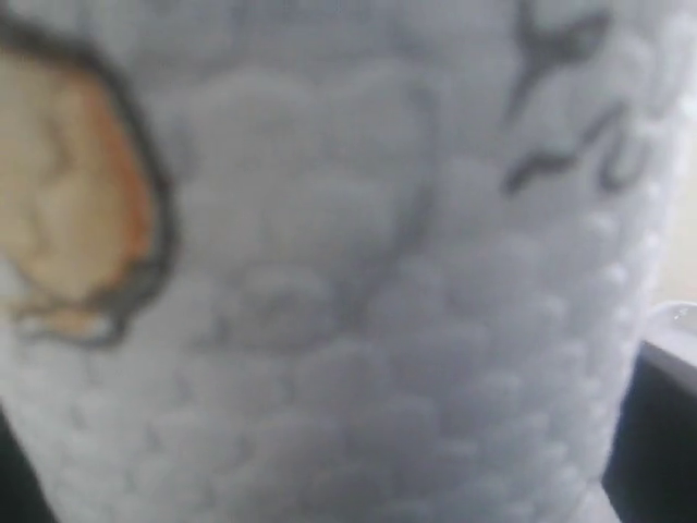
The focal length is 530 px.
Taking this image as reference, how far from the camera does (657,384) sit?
0.089 metres

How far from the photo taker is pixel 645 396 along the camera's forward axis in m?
0.092

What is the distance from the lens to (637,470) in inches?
3.71

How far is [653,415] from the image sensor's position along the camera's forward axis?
89mm

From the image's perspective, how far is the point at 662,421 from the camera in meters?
0.087

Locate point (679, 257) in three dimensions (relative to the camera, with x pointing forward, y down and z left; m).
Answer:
(0.430, 0.016, -0.264)

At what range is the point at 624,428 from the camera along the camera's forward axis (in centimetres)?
9.9

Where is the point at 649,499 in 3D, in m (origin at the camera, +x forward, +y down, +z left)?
(0.091, 0.044, -0.051)

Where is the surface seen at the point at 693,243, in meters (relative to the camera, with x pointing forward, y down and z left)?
(0.452, 0.005, -0.289)

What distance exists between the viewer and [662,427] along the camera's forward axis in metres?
0.087

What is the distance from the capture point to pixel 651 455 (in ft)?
0.296

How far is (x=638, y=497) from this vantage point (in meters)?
0.094
